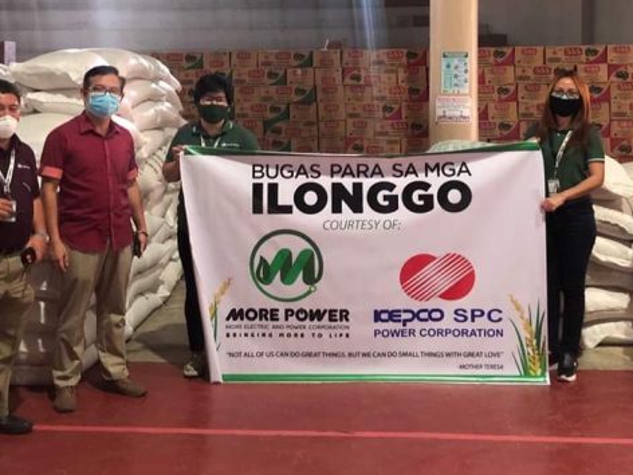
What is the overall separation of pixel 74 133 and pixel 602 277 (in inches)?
117

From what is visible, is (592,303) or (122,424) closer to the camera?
(122,424)

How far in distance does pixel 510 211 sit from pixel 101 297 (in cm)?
205

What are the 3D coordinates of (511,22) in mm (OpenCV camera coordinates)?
(2784, -3073, 11533)

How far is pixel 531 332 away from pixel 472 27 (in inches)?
108

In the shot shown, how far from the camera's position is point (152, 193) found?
18.0 feet

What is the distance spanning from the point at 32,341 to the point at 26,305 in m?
0.65

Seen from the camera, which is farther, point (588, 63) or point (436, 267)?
point (588, 63)

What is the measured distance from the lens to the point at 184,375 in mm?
4375

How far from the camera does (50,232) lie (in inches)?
146

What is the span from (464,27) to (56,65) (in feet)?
9.26

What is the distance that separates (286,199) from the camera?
13.4 feet

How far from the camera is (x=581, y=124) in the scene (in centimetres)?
395

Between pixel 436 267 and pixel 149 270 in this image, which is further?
pixel 149 270

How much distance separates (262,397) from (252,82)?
4.93 meters

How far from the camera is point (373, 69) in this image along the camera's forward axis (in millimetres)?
7974

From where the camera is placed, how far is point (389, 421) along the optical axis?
3675 mm

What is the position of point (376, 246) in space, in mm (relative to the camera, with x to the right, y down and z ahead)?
(298, 43, 4060)

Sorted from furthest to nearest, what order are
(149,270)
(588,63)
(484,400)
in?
1. (588,63)
2. (149,270)
3. (484,400)

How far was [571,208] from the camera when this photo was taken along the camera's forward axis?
3990mm

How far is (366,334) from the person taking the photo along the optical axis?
4.12 metres

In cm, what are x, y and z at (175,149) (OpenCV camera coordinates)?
(-70, -44, 412)

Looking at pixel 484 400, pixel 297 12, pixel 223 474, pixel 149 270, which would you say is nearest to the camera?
pixel 223 474
